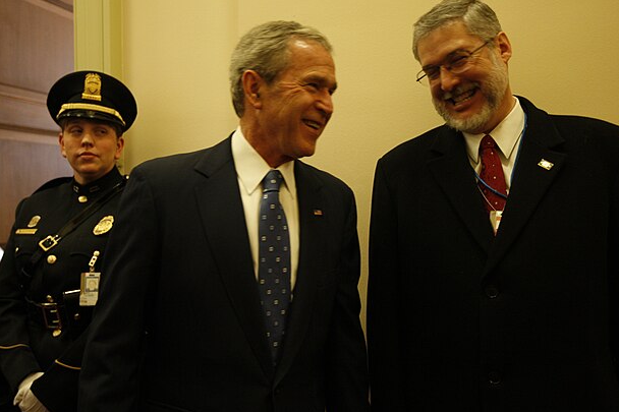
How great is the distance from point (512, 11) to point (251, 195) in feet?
3.80

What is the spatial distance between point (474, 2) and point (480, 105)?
29 cm

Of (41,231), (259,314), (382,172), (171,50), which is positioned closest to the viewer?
(259,314)

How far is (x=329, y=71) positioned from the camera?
54.8 inches

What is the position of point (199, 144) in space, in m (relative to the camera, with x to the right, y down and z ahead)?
(-0.47, -0.26, 2.16)

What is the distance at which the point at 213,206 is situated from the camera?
131 centimetres

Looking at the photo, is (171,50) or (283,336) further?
(171,50)

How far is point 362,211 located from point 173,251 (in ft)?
2.86

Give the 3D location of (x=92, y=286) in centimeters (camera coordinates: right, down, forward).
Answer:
(-72, 27, 171)

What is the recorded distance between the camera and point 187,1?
2.19m

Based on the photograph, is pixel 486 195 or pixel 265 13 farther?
pixel 265 13

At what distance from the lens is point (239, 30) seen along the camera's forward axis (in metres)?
2.07

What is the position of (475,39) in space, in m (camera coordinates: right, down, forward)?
(0.46, -0.46, 1.40)

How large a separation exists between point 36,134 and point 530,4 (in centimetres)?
278

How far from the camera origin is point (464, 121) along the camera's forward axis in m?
1.43

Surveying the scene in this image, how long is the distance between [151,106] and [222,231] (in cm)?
120

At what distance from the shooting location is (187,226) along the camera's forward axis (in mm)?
1296

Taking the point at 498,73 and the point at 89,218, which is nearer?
the point at 498,73

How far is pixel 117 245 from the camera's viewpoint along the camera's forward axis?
4.26ft

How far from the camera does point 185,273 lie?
128 centimetres

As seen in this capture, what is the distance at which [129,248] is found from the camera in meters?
1.27

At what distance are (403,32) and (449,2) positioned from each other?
18.5 inches

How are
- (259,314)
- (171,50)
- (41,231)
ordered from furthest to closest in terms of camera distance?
(171,50)
(41,231)
(259,314)
